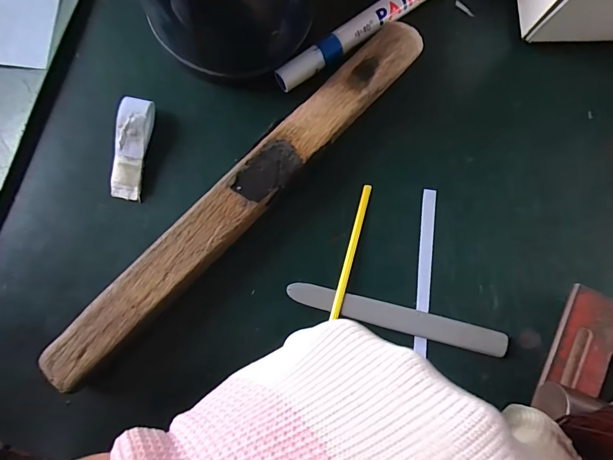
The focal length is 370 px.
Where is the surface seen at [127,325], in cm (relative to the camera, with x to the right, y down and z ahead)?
(-9.3, 5.0, 19.1)

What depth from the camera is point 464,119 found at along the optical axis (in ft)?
0.761

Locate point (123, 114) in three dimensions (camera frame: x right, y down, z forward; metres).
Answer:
(-0.106, -0.067, 0.216)

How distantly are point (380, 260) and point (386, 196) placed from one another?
0.040 m

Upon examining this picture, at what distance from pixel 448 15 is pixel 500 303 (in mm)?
188

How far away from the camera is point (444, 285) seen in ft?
0.725

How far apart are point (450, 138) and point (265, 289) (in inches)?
5.88

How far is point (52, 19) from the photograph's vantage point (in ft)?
0.768

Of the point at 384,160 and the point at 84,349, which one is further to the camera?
the point at 384,160

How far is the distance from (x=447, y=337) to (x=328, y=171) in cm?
12.2

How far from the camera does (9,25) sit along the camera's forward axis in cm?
22.8

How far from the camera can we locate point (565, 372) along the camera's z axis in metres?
0.184

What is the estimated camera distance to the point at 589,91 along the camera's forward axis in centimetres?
23.6

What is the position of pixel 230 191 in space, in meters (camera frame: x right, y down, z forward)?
(-0.042, -0.021, 0.203)

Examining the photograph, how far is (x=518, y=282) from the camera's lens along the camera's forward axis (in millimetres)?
223

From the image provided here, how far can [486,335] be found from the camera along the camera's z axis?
214mm

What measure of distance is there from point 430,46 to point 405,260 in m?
0.140

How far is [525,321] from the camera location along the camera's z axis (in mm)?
218

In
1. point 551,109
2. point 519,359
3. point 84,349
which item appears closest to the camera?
point 84,349

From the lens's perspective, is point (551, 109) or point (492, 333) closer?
point (492, 333)

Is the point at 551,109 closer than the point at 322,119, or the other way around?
the point at 322,119

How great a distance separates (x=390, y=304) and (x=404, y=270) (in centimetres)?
2.2

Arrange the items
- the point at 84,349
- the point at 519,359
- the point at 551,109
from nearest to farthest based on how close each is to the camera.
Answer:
the point at 84,349 → the point at 519,359 → the point at 551,109
